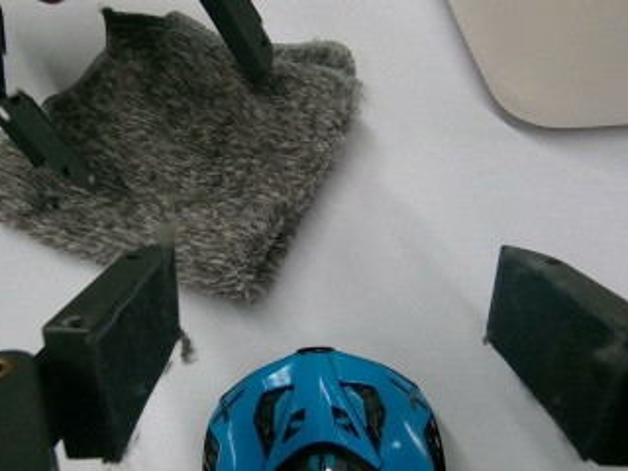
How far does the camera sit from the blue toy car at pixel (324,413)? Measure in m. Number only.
0.123
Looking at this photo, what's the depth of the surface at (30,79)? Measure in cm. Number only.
24.8
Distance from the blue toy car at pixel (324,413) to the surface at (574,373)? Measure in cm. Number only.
6.9
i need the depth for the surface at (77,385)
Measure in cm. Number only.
6.4
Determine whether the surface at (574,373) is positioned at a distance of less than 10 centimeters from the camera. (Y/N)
Y
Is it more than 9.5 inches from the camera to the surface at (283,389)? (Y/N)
N
